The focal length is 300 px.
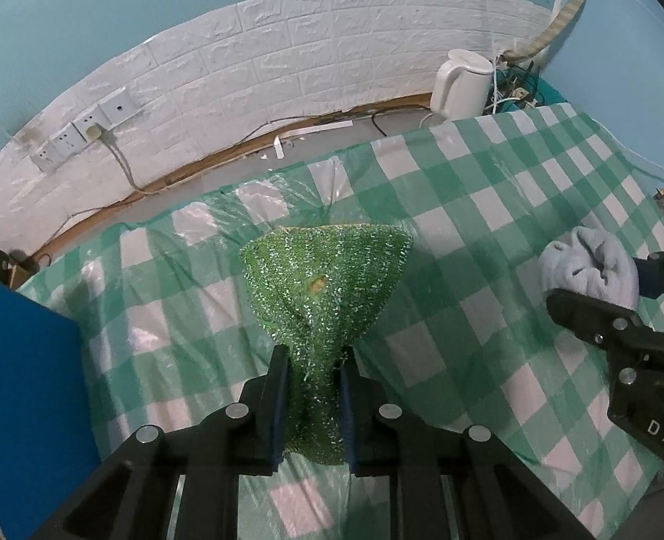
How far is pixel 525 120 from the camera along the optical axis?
9.59 inches

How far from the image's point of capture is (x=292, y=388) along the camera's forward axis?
103 mm

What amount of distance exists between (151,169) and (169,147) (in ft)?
0.29

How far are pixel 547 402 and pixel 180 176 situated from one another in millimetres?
888

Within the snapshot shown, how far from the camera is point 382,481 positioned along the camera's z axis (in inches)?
5.57

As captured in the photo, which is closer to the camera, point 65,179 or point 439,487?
point 439,487

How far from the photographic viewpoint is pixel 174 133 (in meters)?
0.61

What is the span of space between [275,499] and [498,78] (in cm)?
110.1

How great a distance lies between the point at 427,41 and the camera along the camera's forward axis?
599mm

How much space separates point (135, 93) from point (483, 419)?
792mm

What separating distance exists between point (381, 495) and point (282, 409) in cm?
11.8

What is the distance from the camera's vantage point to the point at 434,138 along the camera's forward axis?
0.23 m

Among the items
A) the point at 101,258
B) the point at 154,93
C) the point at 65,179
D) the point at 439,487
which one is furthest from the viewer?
the point at 65,179

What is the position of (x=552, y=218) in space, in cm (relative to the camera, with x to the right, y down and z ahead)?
(20.5, -4.8, 21.5)

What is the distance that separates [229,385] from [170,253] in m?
0.10

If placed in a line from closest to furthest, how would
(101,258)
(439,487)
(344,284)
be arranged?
(439,487) → (344,284) → (101,258)

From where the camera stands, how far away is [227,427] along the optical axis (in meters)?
0.07

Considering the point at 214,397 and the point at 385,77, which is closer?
the point at 214,397

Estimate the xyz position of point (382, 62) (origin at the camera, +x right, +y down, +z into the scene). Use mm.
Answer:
(143, -549, 638)

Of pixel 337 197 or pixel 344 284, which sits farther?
pixel 337 197

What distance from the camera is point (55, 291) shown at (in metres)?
0.19

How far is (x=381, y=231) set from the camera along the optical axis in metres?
0.14

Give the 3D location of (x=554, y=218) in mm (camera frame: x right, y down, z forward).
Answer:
(207, -49, 215)
